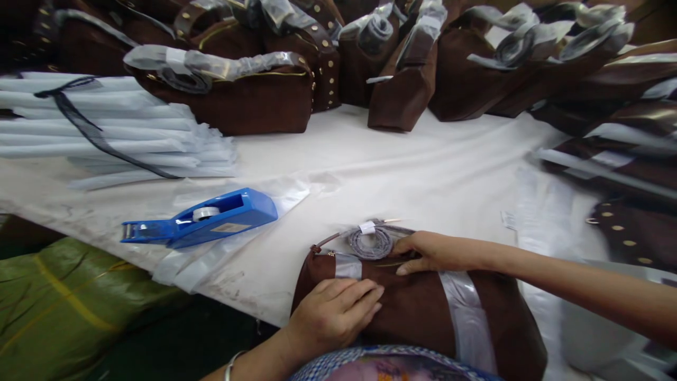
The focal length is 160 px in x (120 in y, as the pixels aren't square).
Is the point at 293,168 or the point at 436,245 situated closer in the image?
the point at 436,245

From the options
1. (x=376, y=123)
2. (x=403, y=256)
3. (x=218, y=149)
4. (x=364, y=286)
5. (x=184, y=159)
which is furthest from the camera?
(x=376, y=123)

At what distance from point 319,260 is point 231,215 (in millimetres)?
176

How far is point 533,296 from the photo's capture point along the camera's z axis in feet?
0.96

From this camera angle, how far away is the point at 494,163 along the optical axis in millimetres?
432

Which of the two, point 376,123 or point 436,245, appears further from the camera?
point 376,123

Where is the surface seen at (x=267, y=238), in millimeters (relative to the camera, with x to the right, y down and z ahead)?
(-137, 129, 336)

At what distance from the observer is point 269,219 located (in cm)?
34.2

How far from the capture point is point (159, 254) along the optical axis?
328 millimetres

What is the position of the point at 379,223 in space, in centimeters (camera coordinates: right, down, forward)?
(8.7, 8.1, 31.4)

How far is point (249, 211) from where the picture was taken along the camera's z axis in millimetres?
274

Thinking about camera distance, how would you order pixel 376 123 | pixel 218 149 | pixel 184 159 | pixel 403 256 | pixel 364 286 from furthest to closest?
pixel 376 123 > pixel 218 149 > pixel 184 159 > pixel 403 256 > pixel 364 286

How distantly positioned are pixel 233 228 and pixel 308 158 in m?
0.28

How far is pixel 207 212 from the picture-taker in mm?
282

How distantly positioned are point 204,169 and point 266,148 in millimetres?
162

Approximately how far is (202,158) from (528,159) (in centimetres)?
81.8

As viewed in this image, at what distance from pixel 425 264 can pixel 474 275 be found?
0.08 meters

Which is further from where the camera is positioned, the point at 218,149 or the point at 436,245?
the point at 218,149

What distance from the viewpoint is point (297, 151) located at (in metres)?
0.45

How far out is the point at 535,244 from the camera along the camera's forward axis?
343mm

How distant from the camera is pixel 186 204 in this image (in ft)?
1.21

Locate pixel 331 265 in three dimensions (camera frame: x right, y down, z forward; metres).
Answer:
(-0.005, 0.161, 0.267)

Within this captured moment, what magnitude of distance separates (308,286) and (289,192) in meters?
0.24
